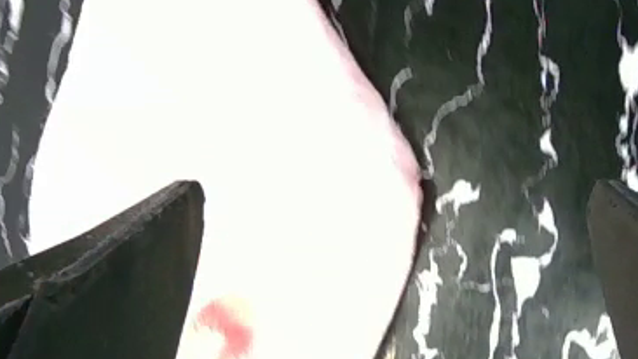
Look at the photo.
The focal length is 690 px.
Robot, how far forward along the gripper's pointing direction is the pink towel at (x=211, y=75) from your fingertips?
The forward offset of the pink towel at (x=211, y=75) from the gripper's fingertips along the approach axis is 16.8 cm.

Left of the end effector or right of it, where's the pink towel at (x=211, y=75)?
Horizontally, the pink towel at (x=211, y=75) is offset from the gripper to the left.

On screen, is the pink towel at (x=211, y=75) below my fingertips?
No.

